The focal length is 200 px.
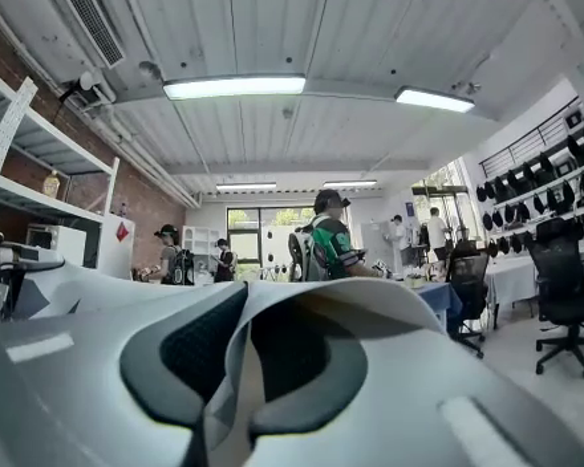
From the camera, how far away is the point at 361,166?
3.88 m

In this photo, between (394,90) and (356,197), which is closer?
(394,90)

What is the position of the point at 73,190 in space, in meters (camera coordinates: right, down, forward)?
(-2.256, -0.332, 1.326)

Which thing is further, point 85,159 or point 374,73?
point 374,73

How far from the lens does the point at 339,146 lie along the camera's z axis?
3264 millimetres

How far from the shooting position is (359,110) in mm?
2342

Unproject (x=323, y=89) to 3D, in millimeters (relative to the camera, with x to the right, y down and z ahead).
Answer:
(373, -1432, 1730)

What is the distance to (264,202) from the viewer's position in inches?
200.02

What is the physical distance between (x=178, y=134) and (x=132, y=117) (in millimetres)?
720

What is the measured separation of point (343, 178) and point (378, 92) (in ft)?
8.30

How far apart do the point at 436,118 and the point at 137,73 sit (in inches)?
159.23

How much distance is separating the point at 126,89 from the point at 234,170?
7.473 feet

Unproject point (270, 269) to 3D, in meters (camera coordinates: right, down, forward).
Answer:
(-0.540, 0.935, 5.164)

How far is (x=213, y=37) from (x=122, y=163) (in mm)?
2230

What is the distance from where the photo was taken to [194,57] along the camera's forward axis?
1.24 m

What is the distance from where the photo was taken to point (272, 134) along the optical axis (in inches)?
106.79

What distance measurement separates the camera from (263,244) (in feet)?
16.96

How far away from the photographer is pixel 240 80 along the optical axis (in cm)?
125.7

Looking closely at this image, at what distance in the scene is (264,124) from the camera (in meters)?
2.44

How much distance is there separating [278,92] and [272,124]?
1.05m

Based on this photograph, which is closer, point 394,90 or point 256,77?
point 256,77

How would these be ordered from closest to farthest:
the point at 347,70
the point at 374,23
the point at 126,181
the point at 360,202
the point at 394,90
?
the point at 374,23, the point at 347,70, the point at 394,90, the point at 126,181, the point at 360,202

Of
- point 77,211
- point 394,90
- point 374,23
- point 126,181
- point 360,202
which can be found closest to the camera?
point 77,211
